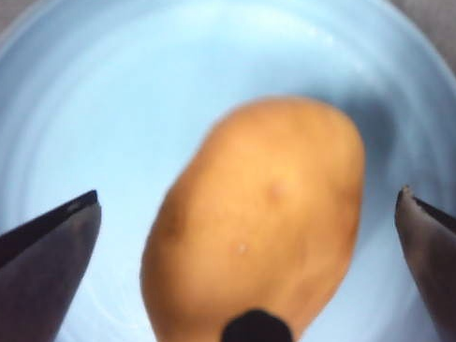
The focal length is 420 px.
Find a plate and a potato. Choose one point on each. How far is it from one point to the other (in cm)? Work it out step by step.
Plate: pixel (131, 66), depth ≈ 17.8 cm
Potato: pixel (261, 216), depth ≈ 11.1 cm
Gap in the image plane ≈ 7.2 cm
Depth gap = 17.8 − 11.1 = 6.7 cm
Distance = √(gap in the image plane² + depth gap²) = √(7.2² + 6.7²) = 9.8 cm
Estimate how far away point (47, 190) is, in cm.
17.6
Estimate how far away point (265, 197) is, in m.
0.112
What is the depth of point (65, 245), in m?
0.107
